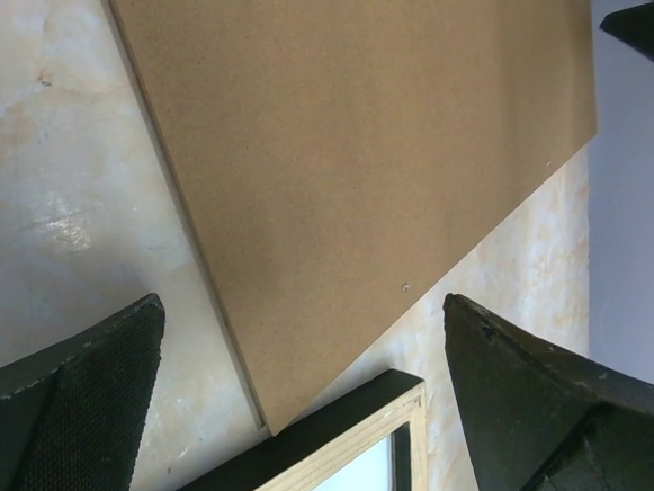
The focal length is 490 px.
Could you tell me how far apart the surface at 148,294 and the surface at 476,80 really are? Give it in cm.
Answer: about 22.3 centimeters
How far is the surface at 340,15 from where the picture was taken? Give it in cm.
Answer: about 19.6 centimeters
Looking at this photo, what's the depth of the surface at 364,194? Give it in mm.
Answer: about 217 millimeters
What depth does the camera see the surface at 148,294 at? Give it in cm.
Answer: about 14.6 centimeters
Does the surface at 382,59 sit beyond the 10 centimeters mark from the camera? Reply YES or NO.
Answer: YES
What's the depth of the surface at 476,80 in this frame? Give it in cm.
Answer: about 28.1 centimeters
